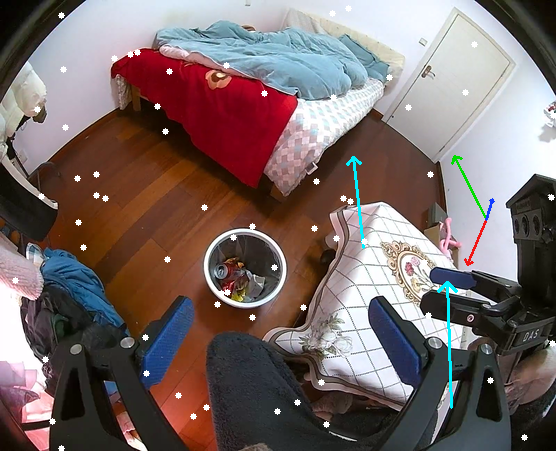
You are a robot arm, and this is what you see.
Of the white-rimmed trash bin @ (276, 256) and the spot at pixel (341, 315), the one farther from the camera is the white-rimmed trash bin @ (276, 256).
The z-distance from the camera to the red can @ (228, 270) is 70.5 centimeters.
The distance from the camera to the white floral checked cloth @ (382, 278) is 52.9 centimeters.
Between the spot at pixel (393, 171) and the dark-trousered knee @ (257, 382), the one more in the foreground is the dark-trousered knee @ (257, 382).
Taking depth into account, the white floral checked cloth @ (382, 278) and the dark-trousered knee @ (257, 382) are 41.4 centimeters apart.
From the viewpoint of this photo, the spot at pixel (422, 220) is 144.6 centimeters away.
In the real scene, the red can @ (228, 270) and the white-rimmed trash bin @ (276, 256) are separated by 17.7 centimeters, point to point.
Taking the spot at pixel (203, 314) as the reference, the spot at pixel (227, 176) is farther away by 33.5 centimeters.
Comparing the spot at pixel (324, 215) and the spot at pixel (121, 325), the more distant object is the spot at pixel (324, 215).
